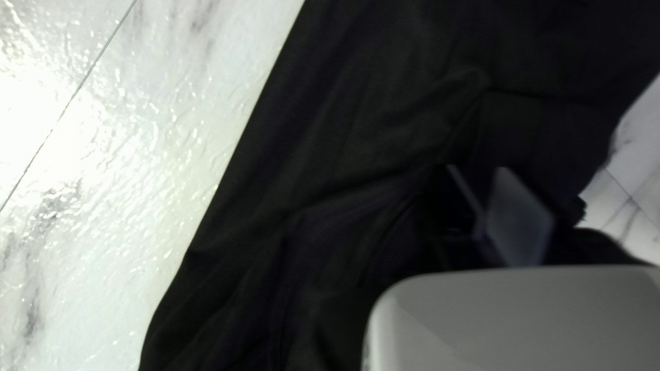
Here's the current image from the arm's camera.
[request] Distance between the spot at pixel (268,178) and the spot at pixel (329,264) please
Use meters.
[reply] 0.056 m
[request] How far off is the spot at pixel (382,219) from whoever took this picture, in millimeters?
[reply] 199 mm
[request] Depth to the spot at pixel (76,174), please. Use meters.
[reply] 0.178 m
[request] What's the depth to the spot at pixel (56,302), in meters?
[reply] 0.196 m
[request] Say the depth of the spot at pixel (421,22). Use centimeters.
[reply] 18.3 cm
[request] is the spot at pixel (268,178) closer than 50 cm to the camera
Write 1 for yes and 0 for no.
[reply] 1
